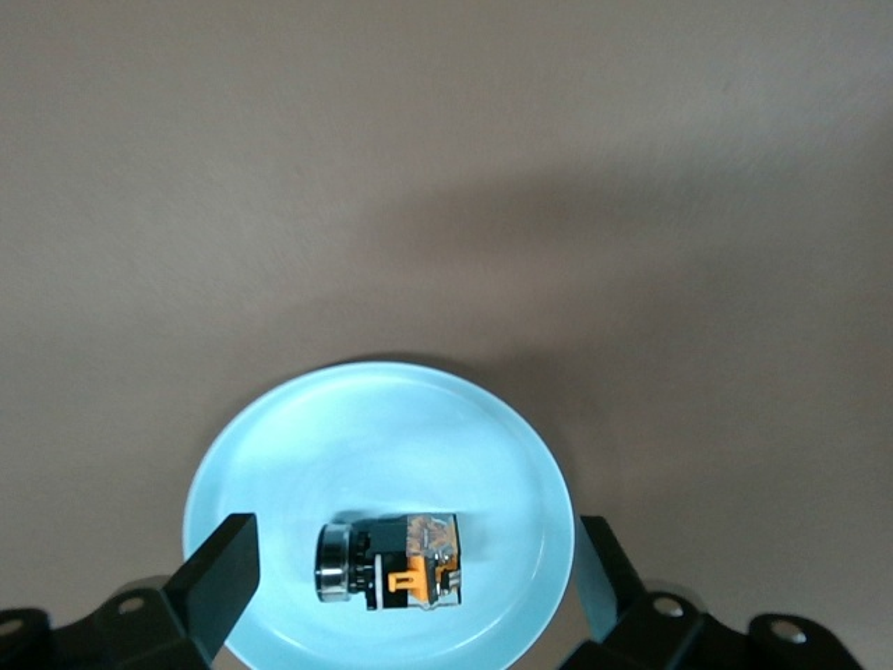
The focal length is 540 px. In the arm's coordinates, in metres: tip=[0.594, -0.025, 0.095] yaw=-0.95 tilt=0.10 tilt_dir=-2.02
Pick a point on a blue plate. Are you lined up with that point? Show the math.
Blue plate: pixel (355, 438)
Going straight down, the gripper lands at: (419, 434)
Error right in the picture: about -0.031 m
Error up in the picture: about -0.002 m
Picture right, in the arm's axes = (cos(yaw), sin(yaw)) = (cos(-0.95), sin(-0.95)) = (0.582, -0.813)
Picture up, in the arm's axes = (-sin(yaw), cos(yaw)) = (0.813, 0.582)
Move = error right * picture right + error up * picture up = -0.031 * (0.582, -0.813) + (-0.002) * (0.813, 0.582) = (-0.020, 0.024) m
Goal = tip + move = (0.594, -0.025) + (-0.020, 0.024) = (0.574, -0.001) m
Distance to move = sqrt((-0.020)^2 + 0.024^2) = 0.031 m
Lined up (within 0.02 m)? 0.031 >= 0.02, so no
